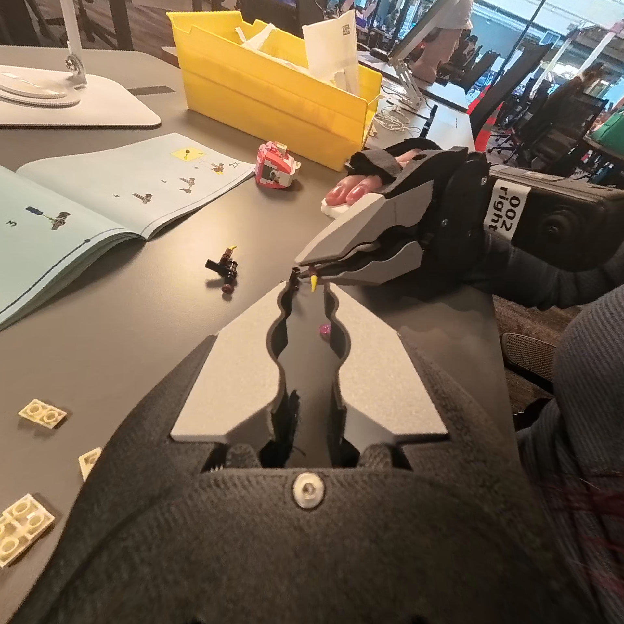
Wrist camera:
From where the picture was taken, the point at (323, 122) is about 37.3 cm away.
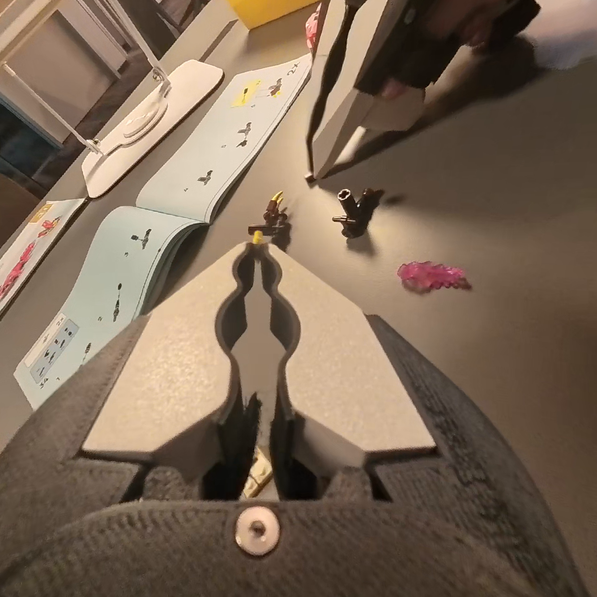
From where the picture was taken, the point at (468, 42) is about 21.5 cm away.
